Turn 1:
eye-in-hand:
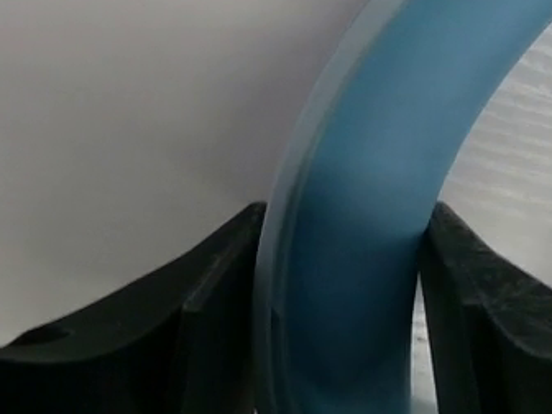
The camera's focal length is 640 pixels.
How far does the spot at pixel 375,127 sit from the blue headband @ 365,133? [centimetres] 0.2 centimetres
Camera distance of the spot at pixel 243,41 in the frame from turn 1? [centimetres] 14.0 centimetres
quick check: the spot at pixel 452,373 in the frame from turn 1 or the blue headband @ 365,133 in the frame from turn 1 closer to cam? The spot at pixel 452,373 in the frame from turn 1
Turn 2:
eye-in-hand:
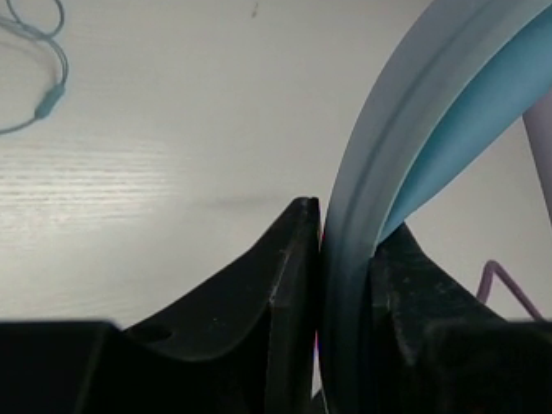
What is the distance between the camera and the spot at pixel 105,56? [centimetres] 48.2 centimetres
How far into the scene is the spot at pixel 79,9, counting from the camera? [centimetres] 47.8 centimetres
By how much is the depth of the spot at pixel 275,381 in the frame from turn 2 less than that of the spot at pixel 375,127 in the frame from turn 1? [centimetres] 2.6 centimetres
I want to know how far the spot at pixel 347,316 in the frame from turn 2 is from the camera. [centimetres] 11.6 centimetres
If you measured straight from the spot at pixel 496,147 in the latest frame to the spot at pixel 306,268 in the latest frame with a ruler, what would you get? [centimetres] 74.6 centimetres
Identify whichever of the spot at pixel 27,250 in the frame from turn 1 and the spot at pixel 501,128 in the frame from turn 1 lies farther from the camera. The spot at pixel 27,250 in the frame from turn 1
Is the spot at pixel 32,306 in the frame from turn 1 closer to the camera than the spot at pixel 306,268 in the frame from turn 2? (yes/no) No
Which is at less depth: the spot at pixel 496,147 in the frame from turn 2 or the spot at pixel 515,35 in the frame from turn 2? The spot at pixel 515,35 in the frame from turn 2
